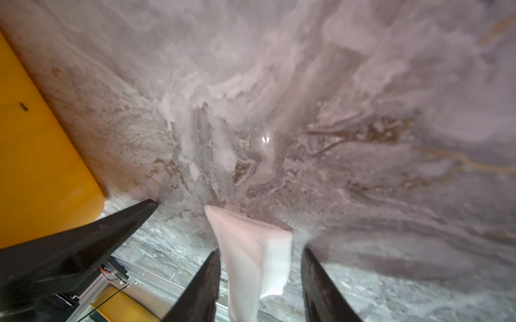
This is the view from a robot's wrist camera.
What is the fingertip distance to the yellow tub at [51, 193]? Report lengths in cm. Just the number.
14.6
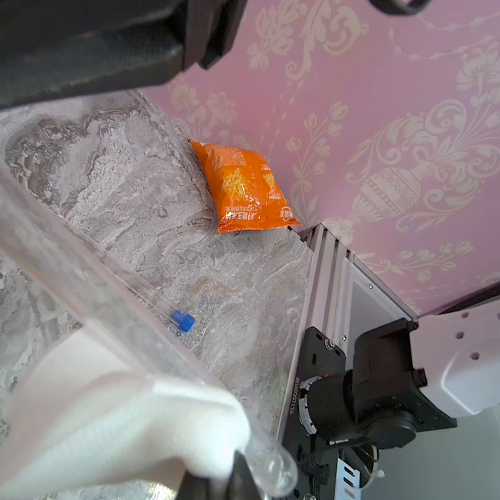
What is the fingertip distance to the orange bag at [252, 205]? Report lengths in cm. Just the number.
35.8
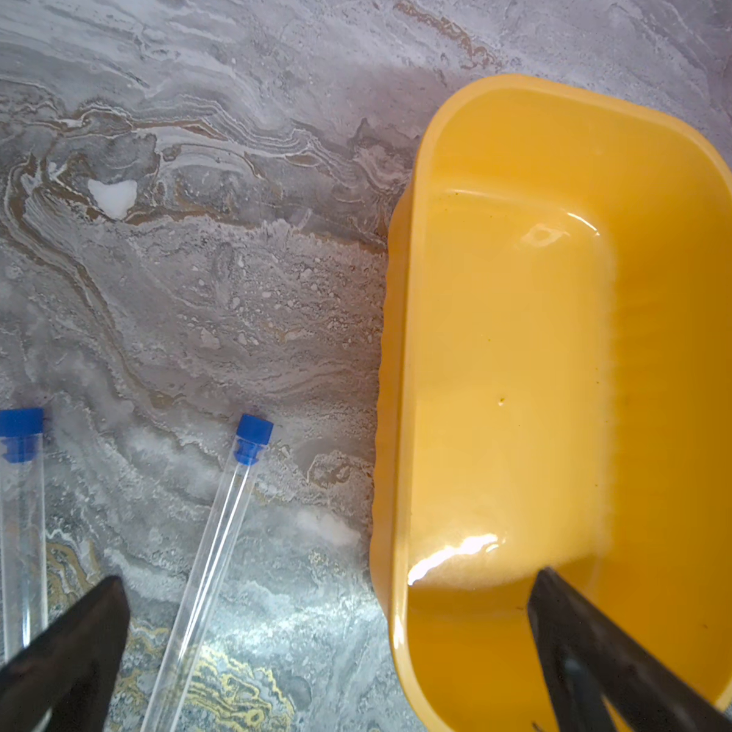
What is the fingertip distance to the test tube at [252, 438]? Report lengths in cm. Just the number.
9.9
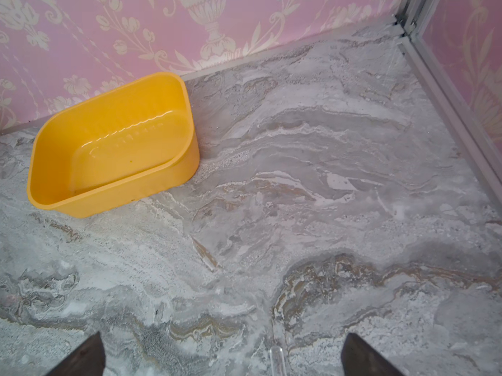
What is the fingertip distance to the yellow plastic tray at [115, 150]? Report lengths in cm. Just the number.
38.7
